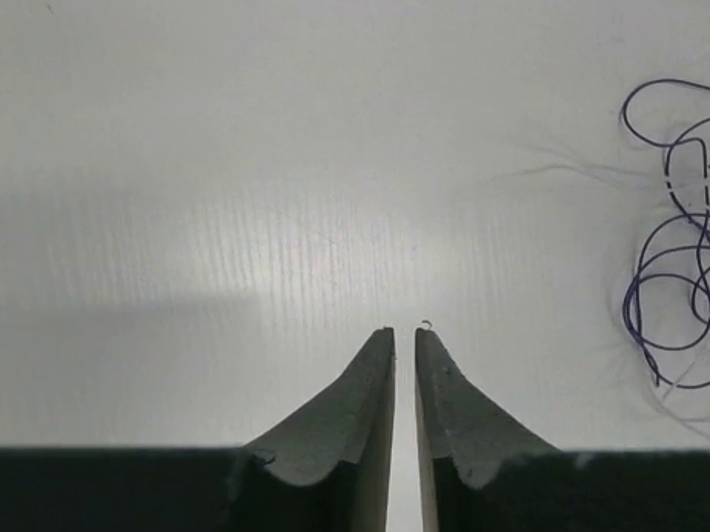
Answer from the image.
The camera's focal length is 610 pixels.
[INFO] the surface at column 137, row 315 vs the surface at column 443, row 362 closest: The surface at column 443, row 362
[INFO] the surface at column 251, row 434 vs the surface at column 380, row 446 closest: The surface at column 380, row 446
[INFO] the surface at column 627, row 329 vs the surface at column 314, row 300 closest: The surface at column 314, row 300
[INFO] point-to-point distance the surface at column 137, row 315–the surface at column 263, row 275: 5.6 centimetres
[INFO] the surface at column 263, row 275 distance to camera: 28.0 centimetres
